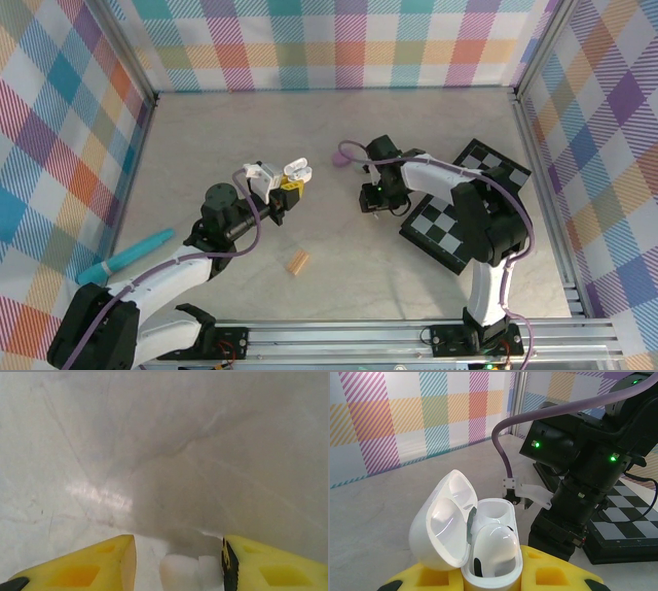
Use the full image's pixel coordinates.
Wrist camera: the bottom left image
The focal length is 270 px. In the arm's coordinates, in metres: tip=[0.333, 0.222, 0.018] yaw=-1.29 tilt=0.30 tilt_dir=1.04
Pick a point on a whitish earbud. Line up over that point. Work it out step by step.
Whitish earbud: at (183, 573)
Spot straight below the gripper: (181, 539)
Gap right in the picture ≈ 0.001 m
Gap up in the picture ≈ -0.010 m
Picture right, in the arm's axes = (cos(yaw), sin(yaw)) = (cos(-1.29), sin(-1.29)) = (0.277, -0.961)
Picture up, in the arm's axes = (-sin(yaw), cos(yaw)) = (0.961, 0.277)
Move = gap right × picture right + gap up × picture up = 0.001 × (0.277, -0.961) + (-0.010) × (0.961, 0.277) = (-0.009, -0.004) m
New position = tip + move = (0.333, 0.222) + (-0.009, -0.004) = (0.324, 0.218) m
Distance to move = √((-0.009)² + (-0.004)²) = 0.010 m
Lined up before the move (within 0.02 m)? 0.010 < 0.02, so yes
